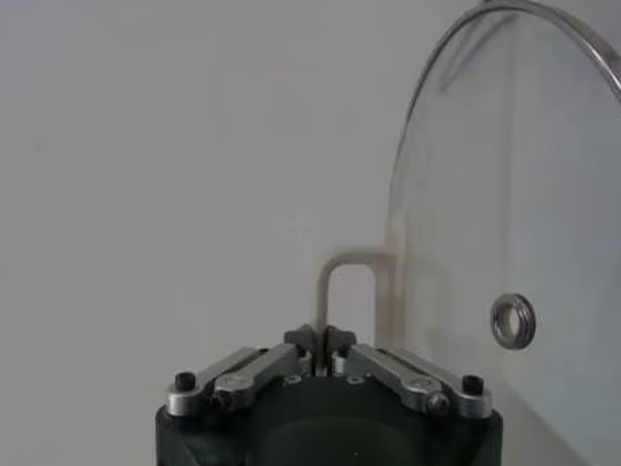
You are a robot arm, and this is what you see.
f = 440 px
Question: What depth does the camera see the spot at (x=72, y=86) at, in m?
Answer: 0.567 metres.

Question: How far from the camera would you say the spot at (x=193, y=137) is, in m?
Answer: 0.559 metres.

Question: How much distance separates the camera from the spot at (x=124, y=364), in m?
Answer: 0.588 metres.

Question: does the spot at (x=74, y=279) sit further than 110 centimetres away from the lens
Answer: No.

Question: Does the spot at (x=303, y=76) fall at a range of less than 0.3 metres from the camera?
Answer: No.

